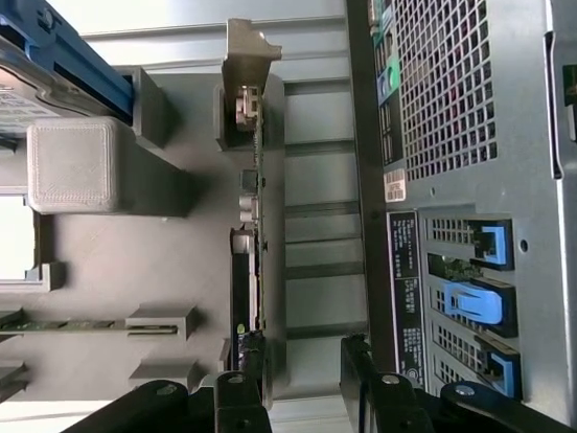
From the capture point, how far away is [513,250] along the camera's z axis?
122 mm

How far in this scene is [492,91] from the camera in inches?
5.03

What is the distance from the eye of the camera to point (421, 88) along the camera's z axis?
0.187m

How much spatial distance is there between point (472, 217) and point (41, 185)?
0.464 ft

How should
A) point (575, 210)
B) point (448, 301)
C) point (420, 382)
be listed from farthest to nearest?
1. point (420, 382)
2. point (448, 301)
3. point (575, 210)

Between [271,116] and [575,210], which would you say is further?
[271,116]

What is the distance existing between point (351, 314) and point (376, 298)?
24 millimetres

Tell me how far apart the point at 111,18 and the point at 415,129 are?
8.16 inches

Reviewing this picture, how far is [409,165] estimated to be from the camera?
0.687 feet

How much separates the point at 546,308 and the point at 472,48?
85 millimetres

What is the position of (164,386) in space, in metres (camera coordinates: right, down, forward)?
(-0.031, 0.042, 0.099)

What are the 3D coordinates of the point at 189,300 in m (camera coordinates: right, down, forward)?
(-0.063, 0.054, 0.261)

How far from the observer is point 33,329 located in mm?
229

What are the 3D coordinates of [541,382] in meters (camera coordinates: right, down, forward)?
(0.070, 0.046, 0.112)

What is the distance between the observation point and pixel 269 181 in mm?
262

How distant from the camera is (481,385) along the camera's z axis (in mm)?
104

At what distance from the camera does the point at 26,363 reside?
256mm

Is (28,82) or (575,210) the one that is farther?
(28,82)

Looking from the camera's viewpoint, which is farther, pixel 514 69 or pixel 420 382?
pixel 420 382

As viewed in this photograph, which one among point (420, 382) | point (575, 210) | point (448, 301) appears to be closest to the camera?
point (575, 210)

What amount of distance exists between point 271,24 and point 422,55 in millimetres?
123

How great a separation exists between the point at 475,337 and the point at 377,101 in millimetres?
157

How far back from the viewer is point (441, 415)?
0.098 meters
